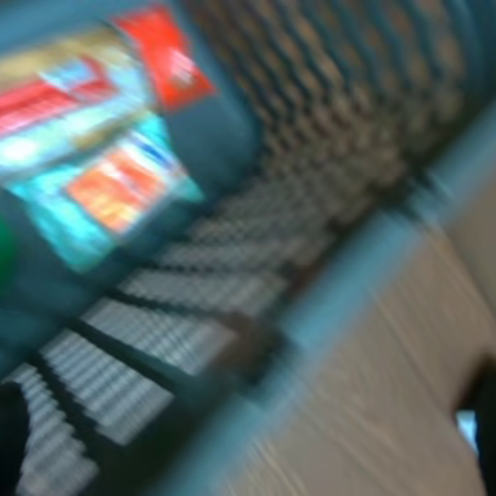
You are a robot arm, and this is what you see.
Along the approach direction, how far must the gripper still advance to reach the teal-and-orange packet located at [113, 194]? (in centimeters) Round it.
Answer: about 28cm
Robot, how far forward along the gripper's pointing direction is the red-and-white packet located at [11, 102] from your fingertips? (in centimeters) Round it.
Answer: about 26cm
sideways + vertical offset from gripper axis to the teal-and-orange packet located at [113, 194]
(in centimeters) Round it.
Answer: 11cm to the left, 5cm down
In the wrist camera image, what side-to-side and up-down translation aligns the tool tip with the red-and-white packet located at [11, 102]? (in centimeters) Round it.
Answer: 17cm to the left, 3cm up
